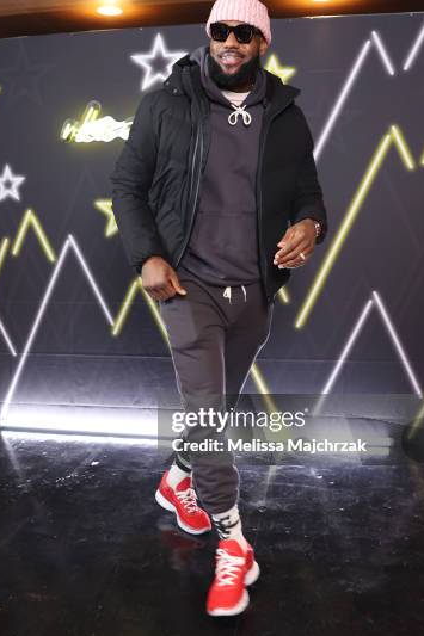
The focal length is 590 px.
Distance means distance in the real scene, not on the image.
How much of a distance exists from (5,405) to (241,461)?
52.2 inches

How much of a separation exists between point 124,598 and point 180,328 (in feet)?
2.60

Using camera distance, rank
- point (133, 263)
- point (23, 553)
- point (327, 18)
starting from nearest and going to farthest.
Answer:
point (133, 263), point (23, 553), point (327, 18)

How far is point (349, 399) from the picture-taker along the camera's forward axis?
2.87 m

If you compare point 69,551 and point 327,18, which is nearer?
point 69,551

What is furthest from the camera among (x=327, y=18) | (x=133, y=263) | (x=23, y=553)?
(x=327, y=18)

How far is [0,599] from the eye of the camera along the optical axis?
1709 millimetres

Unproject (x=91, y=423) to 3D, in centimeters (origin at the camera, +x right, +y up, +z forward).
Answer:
(-62, -54, 305)

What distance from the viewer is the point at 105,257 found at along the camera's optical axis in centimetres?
294

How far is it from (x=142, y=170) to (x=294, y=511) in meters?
1.36

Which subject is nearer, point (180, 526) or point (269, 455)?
point (180, 526)

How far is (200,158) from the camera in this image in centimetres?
164

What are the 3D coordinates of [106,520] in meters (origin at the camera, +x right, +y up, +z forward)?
(-0.38, -0.73, 2.15)

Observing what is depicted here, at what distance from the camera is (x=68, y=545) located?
2.00m

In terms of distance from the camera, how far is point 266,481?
2474 millimetres

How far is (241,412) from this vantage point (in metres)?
2.95

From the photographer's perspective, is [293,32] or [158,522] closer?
[158,522]

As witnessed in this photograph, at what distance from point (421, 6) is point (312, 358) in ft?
5.55

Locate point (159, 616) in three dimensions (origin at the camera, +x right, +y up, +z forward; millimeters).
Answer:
(-144, -818, 1637)

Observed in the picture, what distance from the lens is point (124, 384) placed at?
9.87 ft

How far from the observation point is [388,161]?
2704mm

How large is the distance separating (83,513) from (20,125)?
1907 millimetres

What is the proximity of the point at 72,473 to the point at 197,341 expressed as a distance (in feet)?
3.98
